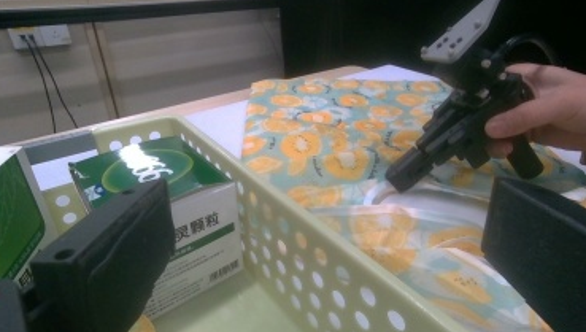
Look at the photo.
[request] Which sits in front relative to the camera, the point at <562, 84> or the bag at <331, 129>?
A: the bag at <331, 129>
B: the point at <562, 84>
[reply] B
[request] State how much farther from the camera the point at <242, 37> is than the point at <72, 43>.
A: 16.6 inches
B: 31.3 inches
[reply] A
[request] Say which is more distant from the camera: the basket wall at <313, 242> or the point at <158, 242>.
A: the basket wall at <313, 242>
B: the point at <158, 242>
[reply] A
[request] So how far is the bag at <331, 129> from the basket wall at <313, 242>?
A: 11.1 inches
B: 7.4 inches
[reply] A
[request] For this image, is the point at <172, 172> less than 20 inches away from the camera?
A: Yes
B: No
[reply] A
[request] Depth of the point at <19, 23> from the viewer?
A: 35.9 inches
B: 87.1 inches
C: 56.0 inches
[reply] A
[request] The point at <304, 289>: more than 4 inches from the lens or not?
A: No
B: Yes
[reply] B
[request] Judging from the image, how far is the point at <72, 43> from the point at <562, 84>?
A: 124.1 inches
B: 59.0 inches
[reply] B
